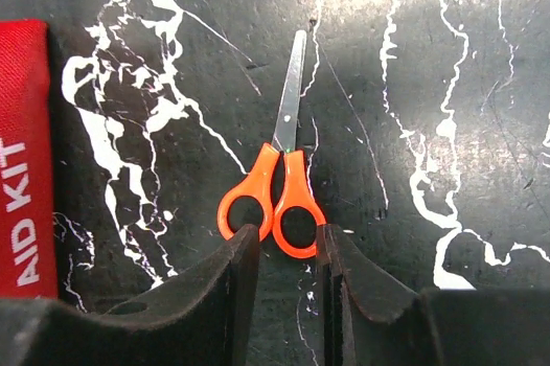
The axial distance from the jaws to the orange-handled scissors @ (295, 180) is 1.1 inches.
